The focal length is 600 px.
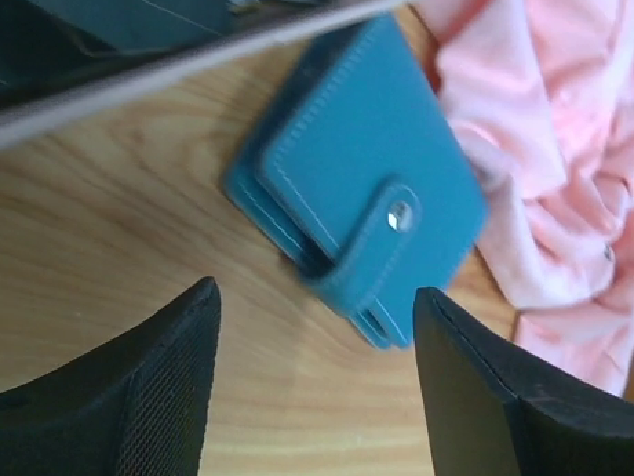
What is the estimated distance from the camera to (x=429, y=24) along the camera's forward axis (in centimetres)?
22.1

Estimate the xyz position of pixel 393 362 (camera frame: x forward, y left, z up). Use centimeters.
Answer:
(24.0, -3.1, -5.0)

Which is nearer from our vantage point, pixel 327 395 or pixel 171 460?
pixel 171 460

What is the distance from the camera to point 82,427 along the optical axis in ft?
0.223

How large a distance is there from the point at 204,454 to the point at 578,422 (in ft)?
0.425

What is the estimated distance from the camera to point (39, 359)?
135mm

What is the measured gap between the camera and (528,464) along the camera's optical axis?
73 millimetres

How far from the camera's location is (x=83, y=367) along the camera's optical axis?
3.70 inches

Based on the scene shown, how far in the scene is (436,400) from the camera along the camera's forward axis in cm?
12.8

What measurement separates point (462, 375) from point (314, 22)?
7.6 cm

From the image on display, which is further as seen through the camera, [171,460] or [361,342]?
[361,342]

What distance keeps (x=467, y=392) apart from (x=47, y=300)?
0.306 feet

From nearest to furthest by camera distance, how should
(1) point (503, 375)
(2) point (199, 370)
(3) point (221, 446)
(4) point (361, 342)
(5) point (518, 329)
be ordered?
(1) point (503, 375) < (2) point (199, 370) < (3) point (221, 446) < (4) point (361, 342) < (5) point (518, 329)

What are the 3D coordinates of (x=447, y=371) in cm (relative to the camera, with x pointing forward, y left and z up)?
(11.8, -2.6, -2.6)

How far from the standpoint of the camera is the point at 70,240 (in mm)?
137

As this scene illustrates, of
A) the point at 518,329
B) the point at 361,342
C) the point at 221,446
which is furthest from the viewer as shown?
the point at 518,329

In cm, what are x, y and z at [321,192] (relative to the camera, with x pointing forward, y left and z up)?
(16.9, -0.1, 1.3)

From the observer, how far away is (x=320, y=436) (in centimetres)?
21.2

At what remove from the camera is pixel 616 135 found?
29.6 centimetres

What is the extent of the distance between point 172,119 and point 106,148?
0.065ft

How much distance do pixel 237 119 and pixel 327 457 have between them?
0.411ft

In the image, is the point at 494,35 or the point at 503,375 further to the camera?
the point at 494,35

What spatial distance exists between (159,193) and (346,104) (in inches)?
2.29
